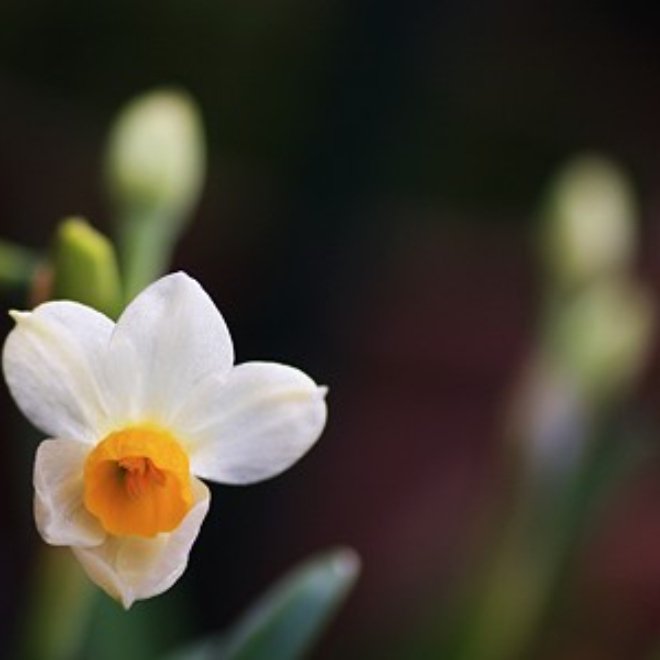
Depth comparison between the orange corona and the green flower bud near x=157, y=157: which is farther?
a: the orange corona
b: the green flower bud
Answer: b
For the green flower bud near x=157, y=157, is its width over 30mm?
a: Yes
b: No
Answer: b
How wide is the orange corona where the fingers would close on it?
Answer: 11mm
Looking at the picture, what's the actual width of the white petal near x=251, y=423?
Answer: 11mm
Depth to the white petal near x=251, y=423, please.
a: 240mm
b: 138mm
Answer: a
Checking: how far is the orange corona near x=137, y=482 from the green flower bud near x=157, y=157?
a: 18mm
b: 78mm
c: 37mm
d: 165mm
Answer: b
